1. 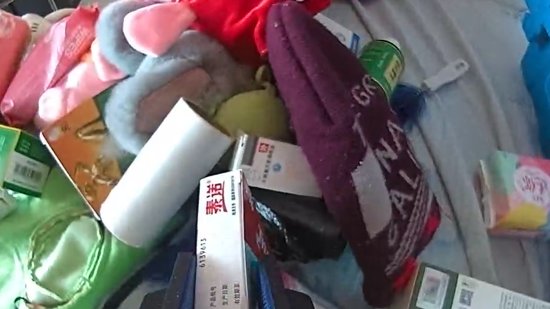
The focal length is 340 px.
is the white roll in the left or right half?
left
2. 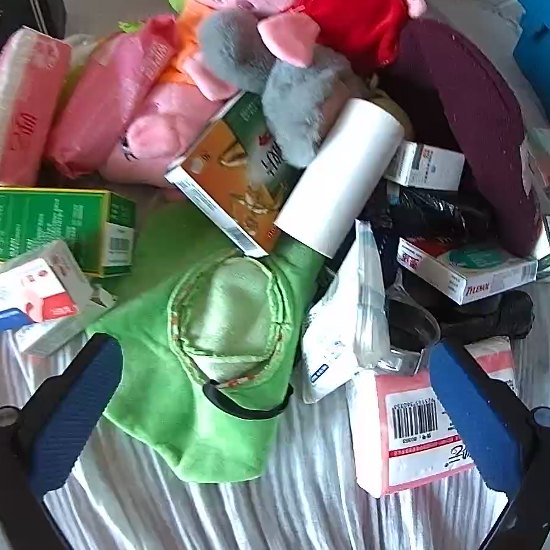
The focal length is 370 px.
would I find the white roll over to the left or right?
right
